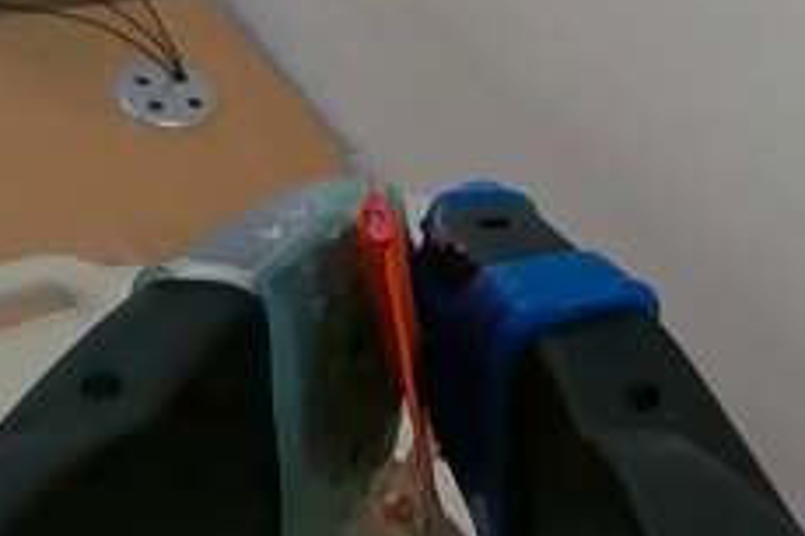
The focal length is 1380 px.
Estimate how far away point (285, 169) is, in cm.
100.4
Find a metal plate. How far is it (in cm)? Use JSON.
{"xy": [169, 103], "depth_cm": 101.8}
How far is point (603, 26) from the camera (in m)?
0.813
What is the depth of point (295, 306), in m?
0.108
